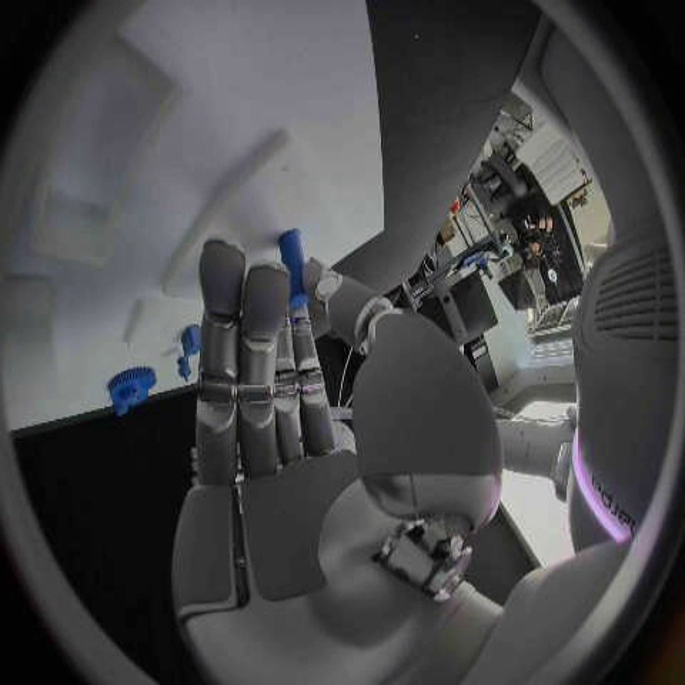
Estimate the camera's range to point (488, 306).
a. 1244 mm
b. 443 mm
c. 881 mm
d. 625 mm
=> c
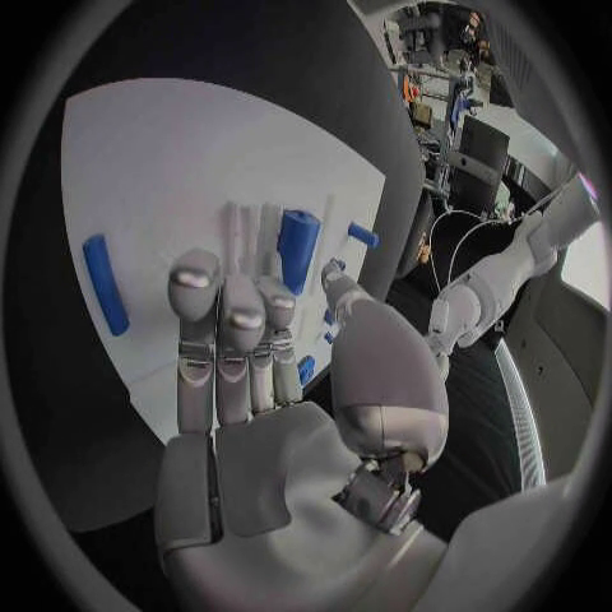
Estimate the camera's range to point (152, 352).
a. 105 mm
b. 199 mm
=> a
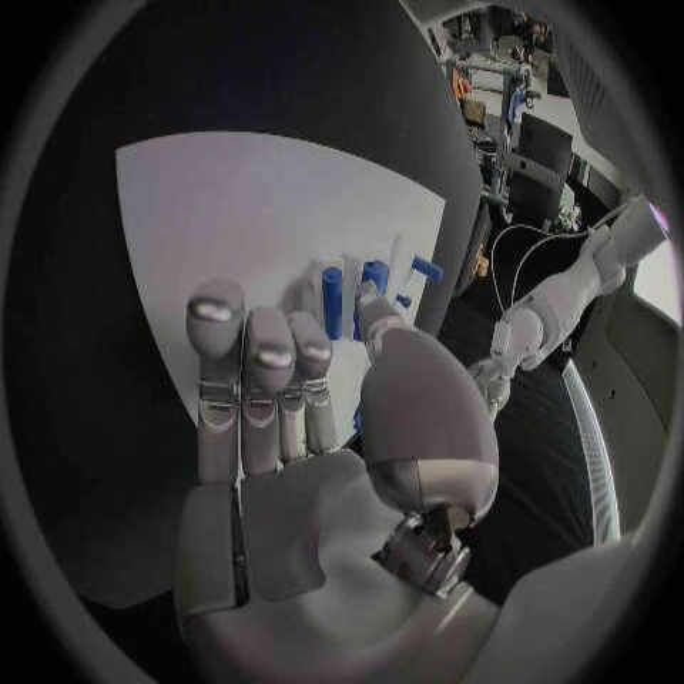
Estimate the camera's range to point (442, 260).
a. 684 mm
b. 1258 mm
c. 371 mm
d. 202 mm
=> c
